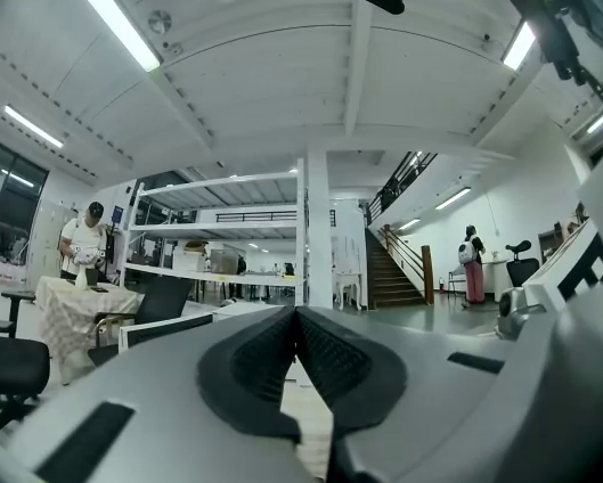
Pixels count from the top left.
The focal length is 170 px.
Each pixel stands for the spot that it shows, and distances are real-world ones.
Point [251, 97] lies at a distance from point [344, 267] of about 353 cm.
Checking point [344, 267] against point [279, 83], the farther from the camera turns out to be point [344, 267].
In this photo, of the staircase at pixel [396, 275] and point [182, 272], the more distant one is the staircase at pixel [396, 275].
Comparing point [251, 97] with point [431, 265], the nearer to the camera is point [251, 97].
